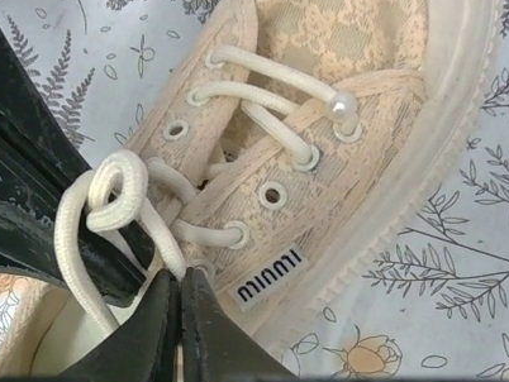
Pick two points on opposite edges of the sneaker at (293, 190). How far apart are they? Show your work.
True span ≈ 9.2 cm
Endpoints: (165, 88), (375, 255)
Apparent span = √((375 − 165)² + (255 − 88)²) = 268 px
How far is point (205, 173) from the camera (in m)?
0.173
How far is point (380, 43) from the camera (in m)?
0.181
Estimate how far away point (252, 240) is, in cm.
16.6
